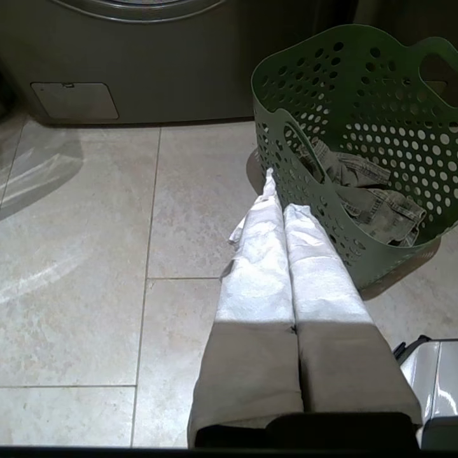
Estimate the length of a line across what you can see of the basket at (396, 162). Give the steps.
Real size ≈ 41.0 cm
Opposite edges: (313, 37), (443, 232)
Apparent size = sqrt((443 - 313)^2 + (232 - 37)^2) = 234 px
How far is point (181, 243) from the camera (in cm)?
84.9
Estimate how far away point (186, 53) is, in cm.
79.6
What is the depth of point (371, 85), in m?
0.755
